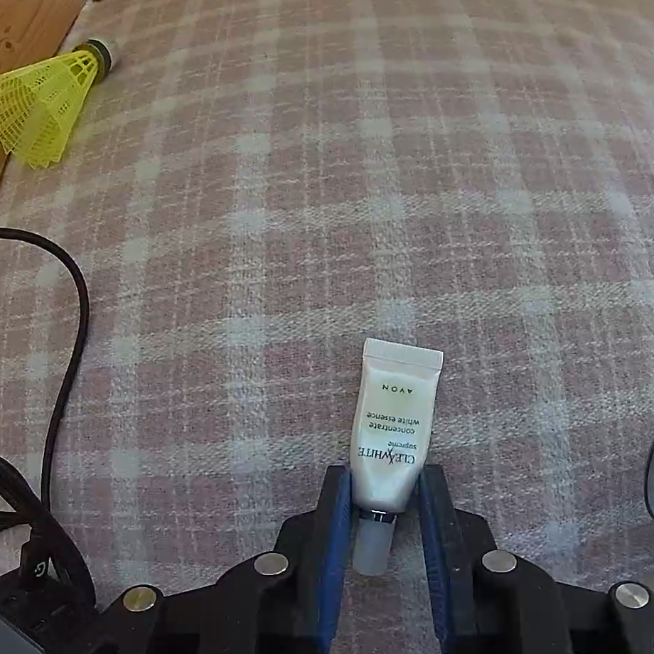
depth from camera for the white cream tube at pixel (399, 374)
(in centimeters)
around 12.2 centimeters
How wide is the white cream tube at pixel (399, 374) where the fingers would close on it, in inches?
around 0.8 inches
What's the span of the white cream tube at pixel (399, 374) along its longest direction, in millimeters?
around 66 millimeters
